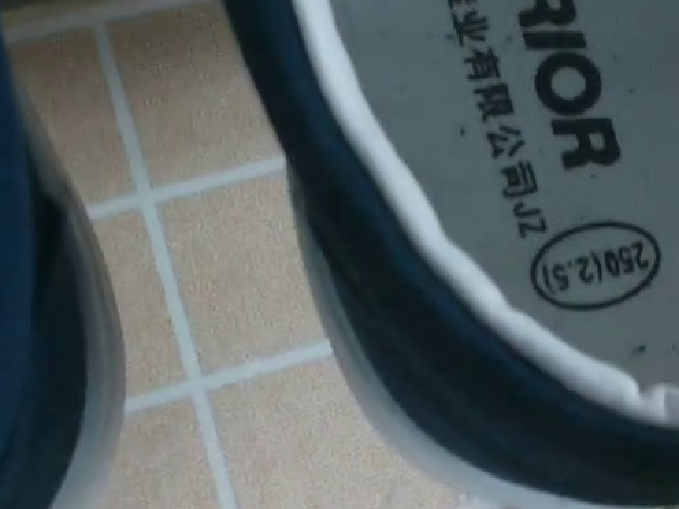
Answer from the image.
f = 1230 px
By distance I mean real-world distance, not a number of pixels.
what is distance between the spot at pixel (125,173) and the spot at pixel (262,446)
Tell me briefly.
2.4 inches
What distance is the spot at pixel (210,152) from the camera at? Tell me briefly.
Maybe 10.0 inches.
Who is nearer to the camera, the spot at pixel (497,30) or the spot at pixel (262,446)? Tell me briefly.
Should be the spot at pixel (497,30).
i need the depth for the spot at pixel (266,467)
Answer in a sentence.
The camera is 9.7 inches from the spot at pixel (266,467).
